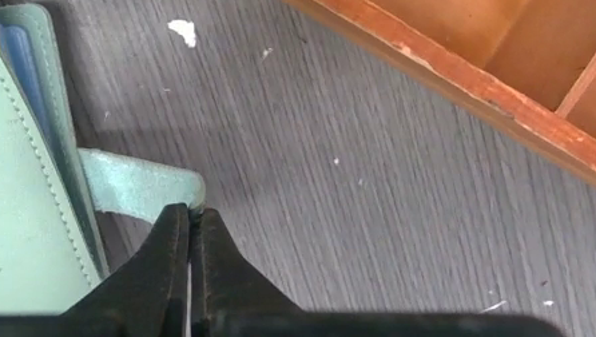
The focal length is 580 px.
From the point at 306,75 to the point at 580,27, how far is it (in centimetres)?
7.7

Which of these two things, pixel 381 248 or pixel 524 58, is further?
pixel 381 248

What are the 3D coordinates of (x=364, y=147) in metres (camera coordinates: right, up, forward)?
(0.022, 0.007, 0.204)

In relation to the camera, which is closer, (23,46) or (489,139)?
(23,46)

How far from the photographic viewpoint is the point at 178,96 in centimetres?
18.4

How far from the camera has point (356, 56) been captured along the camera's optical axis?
0.636 feet

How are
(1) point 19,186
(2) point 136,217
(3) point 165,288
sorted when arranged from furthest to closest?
1. (2) point 136,217
2. (1) point 19,186
3. (3) point 165,288

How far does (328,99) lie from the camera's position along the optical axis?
7.72 inches

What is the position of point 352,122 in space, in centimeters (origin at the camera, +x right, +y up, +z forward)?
(1.7, 1.6, 20.0)

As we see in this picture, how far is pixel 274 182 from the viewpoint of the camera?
200mm

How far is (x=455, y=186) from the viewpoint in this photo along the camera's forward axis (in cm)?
21.6

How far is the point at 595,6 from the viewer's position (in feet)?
0.545

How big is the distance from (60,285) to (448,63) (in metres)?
0.126

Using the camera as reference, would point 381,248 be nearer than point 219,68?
No

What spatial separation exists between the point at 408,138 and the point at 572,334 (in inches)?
4.26

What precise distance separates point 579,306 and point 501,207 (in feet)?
0.182

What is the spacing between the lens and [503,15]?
0.197 metres

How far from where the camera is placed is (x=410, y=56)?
14.7 centimetres

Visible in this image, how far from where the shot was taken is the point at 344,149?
202mm

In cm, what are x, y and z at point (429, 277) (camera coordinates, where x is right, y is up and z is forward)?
(4.7, -4.0, 22.5)

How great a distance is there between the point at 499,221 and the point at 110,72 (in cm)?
14.7

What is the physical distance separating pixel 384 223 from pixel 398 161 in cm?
2.3

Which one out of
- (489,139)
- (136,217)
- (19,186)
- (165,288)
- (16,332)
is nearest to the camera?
(16,332)
